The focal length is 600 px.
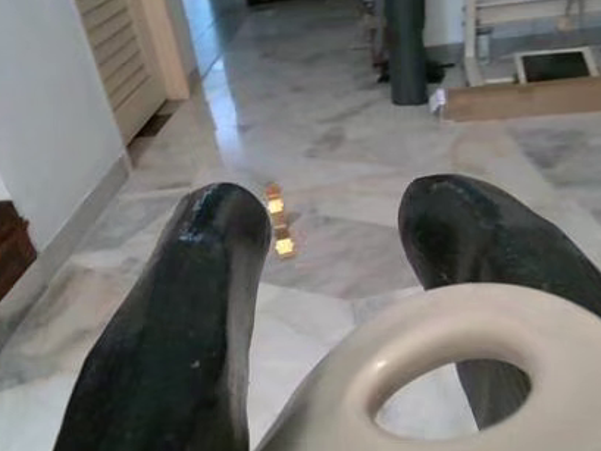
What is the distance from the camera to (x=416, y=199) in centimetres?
9.8

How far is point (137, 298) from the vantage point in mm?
73

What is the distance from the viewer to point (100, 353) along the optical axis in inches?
2.94

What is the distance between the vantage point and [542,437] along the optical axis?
7.1cm

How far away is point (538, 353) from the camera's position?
0.065 metres

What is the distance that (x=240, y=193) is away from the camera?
0.104 m

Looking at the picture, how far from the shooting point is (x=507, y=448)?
0.234ft

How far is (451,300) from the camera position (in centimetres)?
6.5
